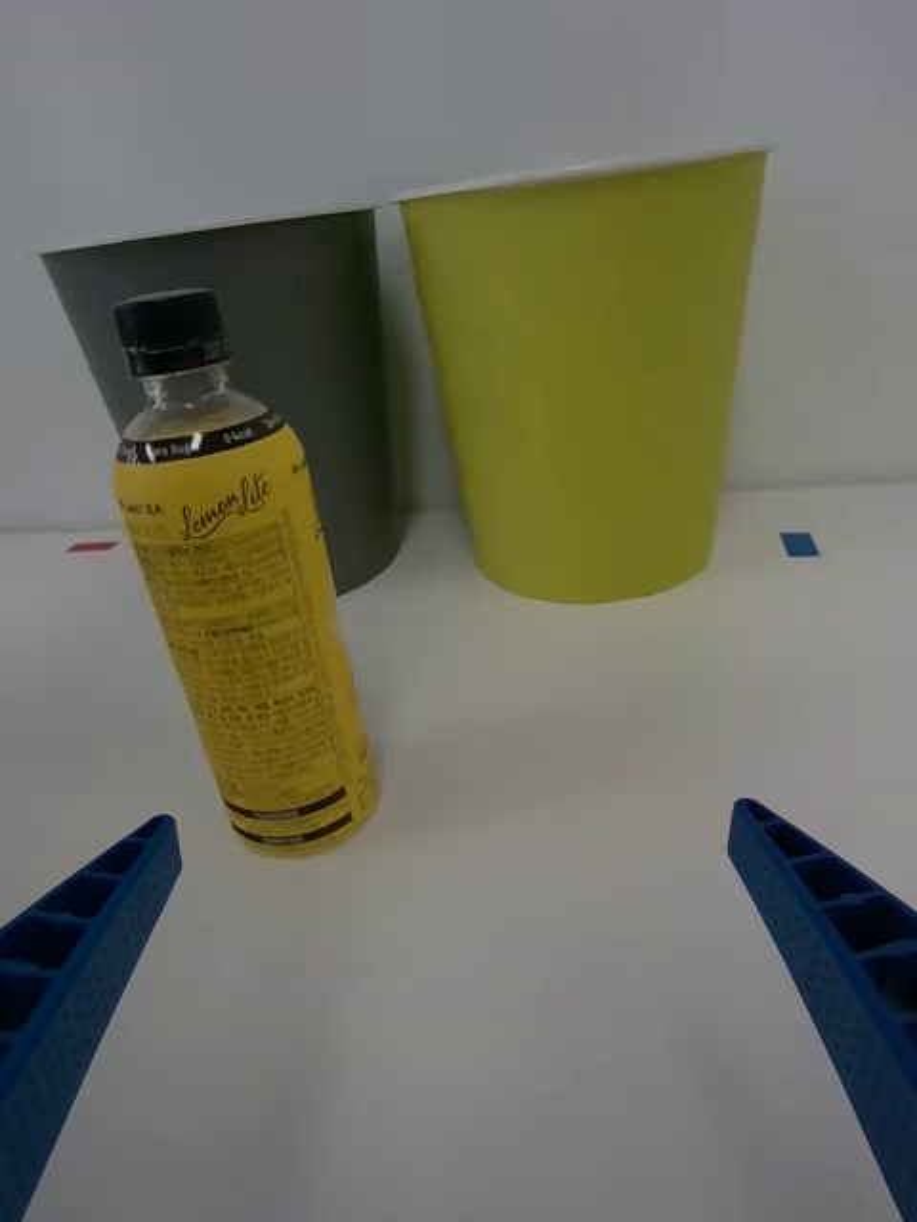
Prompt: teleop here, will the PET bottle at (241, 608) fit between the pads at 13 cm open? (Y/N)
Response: Y.

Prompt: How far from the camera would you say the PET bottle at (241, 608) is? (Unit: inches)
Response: Close to 9.6 in.

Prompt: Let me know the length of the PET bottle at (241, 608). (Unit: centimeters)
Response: It comes to about 20.1 cm.

